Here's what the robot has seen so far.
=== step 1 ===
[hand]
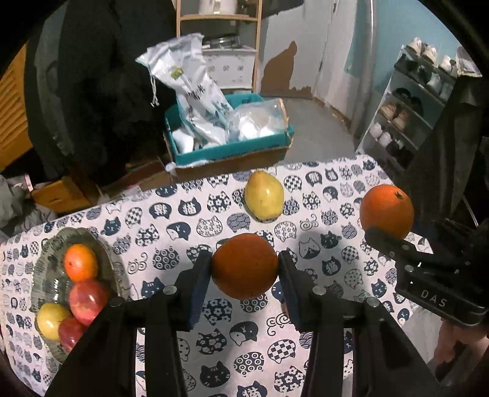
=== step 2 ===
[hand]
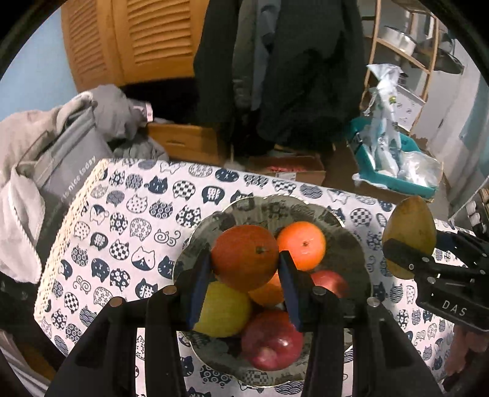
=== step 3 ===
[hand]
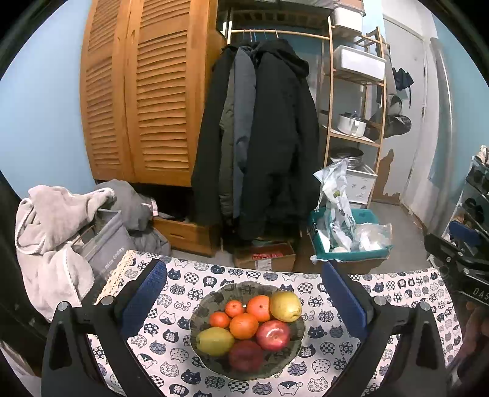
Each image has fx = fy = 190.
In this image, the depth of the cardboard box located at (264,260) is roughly 813mm.
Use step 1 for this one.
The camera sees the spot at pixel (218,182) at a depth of 339mm.
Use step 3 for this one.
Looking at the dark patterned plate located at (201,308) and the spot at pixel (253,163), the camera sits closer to the dark patterned plate located at (201,308).
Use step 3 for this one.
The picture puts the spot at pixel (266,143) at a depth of 562mm.
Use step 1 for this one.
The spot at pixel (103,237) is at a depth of 266mm.
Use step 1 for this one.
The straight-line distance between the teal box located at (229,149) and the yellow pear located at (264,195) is 232mm.
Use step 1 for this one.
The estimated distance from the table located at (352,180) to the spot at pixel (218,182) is 314mm.
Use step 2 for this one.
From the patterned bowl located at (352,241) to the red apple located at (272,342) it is 162mm.
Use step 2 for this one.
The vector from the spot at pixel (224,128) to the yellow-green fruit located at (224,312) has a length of 669mm.
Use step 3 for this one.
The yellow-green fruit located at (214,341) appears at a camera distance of 295mm.
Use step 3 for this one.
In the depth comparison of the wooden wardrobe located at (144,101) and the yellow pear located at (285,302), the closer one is the yellow pear.
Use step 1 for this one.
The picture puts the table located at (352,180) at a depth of 398mm.
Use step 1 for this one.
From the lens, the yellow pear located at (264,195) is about 286mm away.
